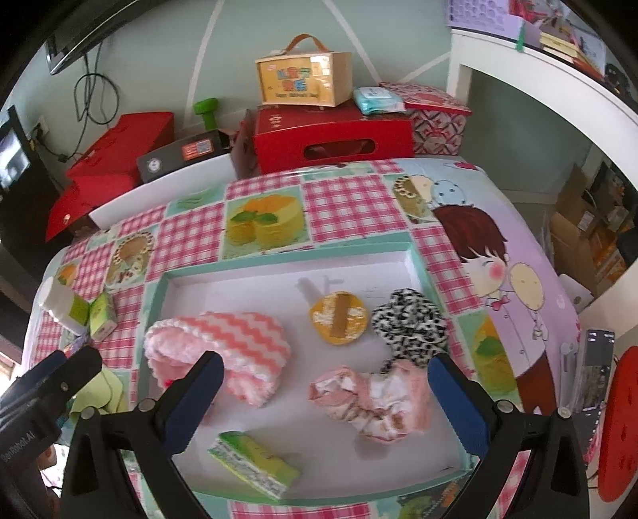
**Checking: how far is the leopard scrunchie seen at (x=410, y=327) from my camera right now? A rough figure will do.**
~198 mm.

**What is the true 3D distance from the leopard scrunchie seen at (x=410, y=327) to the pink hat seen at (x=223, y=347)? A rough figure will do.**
~154 mm.

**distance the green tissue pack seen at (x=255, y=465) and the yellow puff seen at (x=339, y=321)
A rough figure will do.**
~140 mm.

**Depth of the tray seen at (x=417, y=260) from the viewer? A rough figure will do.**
~240 mm.

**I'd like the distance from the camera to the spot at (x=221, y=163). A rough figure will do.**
~389 mm.

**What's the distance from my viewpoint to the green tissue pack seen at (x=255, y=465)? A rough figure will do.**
~129 mm.

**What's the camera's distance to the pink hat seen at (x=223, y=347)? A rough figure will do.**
~173 mm.

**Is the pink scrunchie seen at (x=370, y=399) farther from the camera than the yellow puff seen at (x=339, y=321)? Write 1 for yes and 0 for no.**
0

